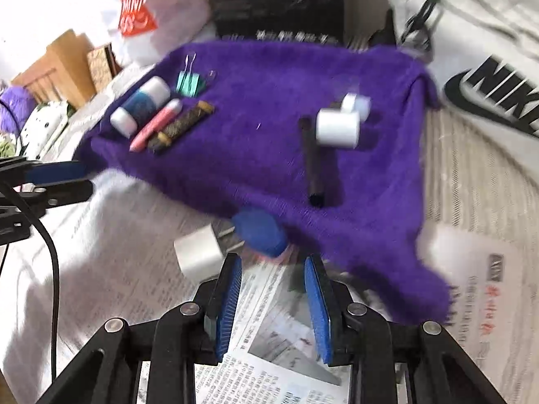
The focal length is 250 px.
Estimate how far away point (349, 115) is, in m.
0.18
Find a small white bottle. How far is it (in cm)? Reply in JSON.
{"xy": [141, 107], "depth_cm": 24.7}
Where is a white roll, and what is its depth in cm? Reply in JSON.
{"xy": [337, 129], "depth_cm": 18.2}
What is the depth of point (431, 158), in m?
0.19
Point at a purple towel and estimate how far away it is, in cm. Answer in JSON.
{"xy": [241, 159], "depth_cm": 20.9}
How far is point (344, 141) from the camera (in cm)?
18.6
